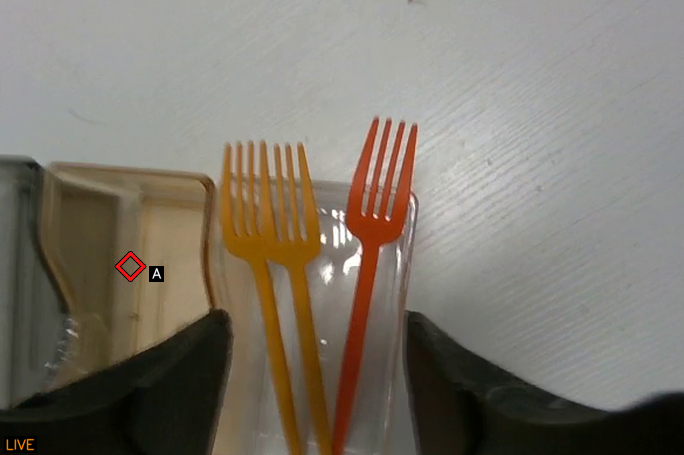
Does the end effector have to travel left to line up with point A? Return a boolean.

True

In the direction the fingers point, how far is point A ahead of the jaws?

Around 8.7 cm

